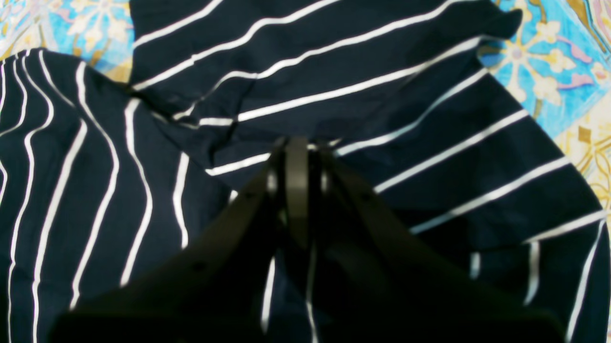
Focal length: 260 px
Please report the distance between the lens and the surface at (x=190, y=154).
=> 0.141 metres
From where this photo was taken, how far away is the surface at (x=11, y=147)?
=> 0.157 metres
please estimate depth for the surface at (x=581, y=133)
=> 0.124 metres
